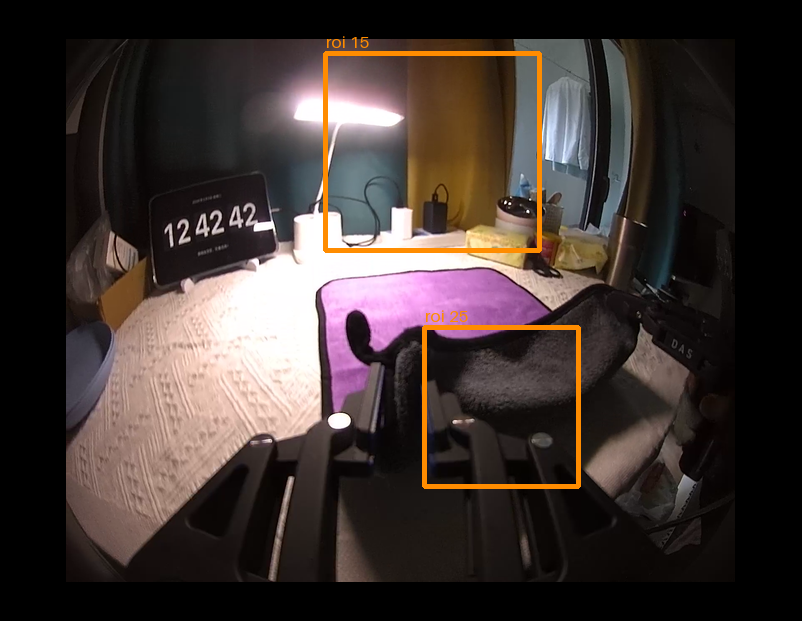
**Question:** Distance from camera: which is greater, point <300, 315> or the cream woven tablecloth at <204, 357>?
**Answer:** Point <300, 315>

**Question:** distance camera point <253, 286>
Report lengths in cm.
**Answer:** 34.3 cm

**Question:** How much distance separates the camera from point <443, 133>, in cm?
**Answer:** 46.2 cm

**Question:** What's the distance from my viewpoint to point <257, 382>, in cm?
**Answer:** 19.4 cm

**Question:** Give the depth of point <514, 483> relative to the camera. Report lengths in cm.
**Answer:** 6.0 cm

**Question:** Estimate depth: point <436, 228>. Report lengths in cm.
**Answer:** 51.9 cm

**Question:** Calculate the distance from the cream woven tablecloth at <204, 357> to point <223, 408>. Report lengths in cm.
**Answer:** 8.1 cm

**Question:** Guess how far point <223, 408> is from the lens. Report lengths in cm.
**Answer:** 16.3 cm

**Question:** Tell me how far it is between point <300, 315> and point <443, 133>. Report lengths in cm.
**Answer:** 48.2 cm

